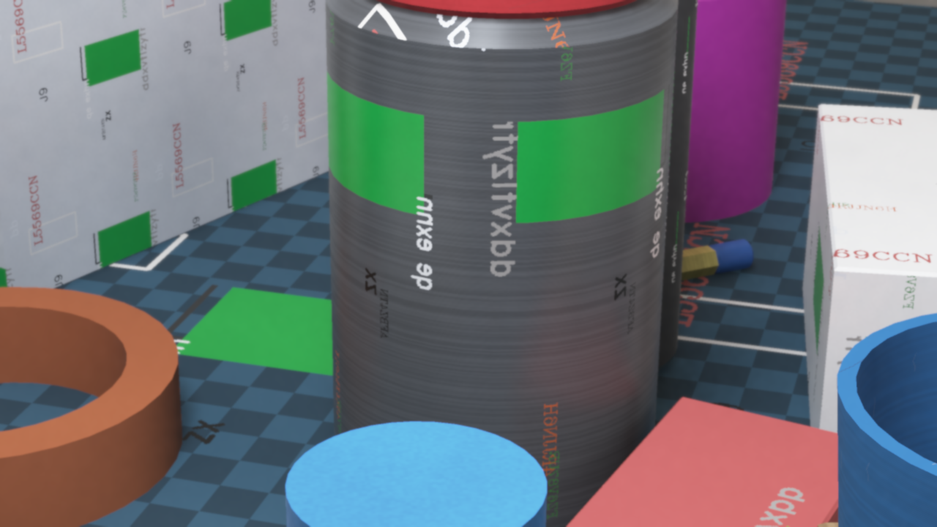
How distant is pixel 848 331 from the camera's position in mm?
484

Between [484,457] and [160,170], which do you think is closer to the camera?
[484,457]

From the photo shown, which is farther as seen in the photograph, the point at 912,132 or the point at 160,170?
the point at 160,170

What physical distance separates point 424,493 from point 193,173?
0.446 meters

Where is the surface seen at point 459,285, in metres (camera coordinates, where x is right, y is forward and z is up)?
(-0.002, 0.435, -0.005)

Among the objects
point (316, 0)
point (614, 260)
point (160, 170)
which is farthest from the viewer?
point (316, 0)

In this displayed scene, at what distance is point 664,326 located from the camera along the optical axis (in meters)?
0.552

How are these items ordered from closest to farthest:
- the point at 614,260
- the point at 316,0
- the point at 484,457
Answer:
the point at 484,457 < the point at 614,260 < the point at 316,0

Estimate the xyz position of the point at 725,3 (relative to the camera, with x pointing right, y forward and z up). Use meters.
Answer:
(0.085, 0.642, 0.087)

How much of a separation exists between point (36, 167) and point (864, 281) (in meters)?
0.261

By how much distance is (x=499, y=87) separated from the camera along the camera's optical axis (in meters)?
0.416

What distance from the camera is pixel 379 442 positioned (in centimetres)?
23.0

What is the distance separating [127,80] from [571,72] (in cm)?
23.9

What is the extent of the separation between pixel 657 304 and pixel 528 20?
0.087 metres

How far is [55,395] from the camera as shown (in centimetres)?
54.7

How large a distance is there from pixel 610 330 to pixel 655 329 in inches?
0.89

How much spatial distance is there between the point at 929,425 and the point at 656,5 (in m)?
0.136

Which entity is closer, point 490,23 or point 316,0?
point 490,23

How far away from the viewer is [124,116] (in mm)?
619

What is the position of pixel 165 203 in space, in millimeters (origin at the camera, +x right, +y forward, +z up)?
(-101, 645, 20)

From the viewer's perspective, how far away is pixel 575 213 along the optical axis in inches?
16.98

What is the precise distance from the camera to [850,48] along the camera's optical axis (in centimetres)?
86.2

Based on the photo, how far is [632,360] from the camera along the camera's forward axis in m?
0.459
